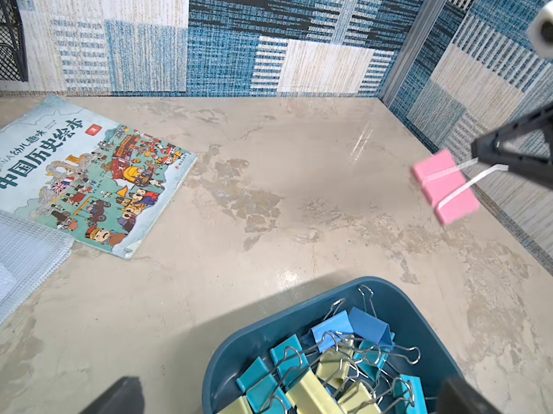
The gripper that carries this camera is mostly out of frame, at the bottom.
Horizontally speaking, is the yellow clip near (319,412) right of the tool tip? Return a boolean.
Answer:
true
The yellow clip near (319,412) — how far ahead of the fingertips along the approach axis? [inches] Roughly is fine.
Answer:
4
